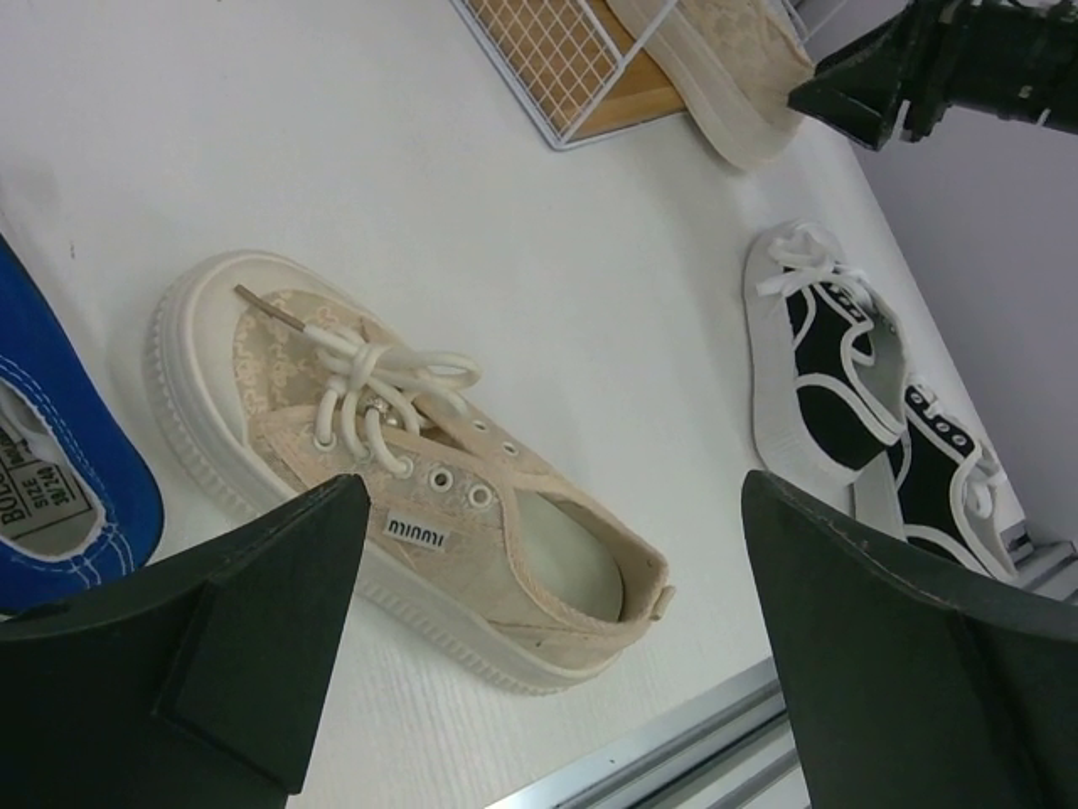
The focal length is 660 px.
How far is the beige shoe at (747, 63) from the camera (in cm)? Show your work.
Physical size ≈ 10.2 cm
Opposite edges: (687, 106), (794, 32)
Size in the image = √((794 − 687)² + (106 − 32)²) = 130 px
Depth = focal length × physical size / size in the image = 660 × 10.2 / 130 = 51.8 cm
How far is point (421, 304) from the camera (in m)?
0.360
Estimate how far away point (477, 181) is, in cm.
41.5
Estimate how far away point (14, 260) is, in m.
0.235
